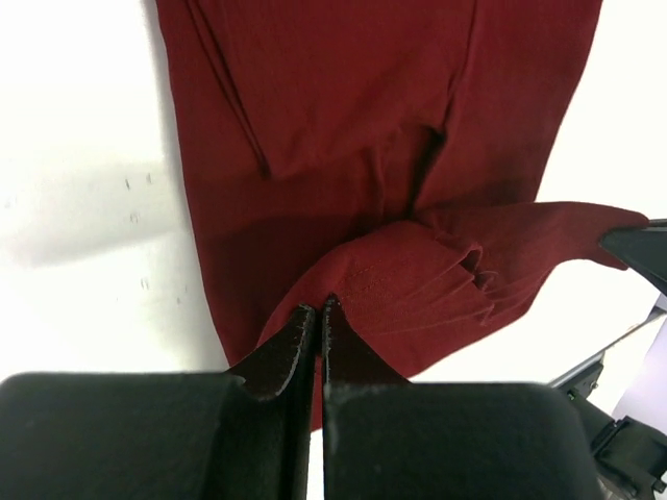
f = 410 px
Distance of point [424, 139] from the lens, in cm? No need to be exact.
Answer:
That's 21 cm.
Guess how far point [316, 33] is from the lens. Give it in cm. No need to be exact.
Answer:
15 cm from the camera.
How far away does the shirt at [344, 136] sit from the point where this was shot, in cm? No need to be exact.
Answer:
Around 18 cm.
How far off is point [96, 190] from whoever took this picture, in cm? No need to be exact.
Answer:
Roughly 14 cm.
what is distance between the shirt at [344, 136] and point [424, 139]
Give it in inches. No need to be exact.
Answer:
approx 2 in
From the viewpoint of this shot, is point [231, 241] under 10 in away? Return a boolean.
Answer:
true
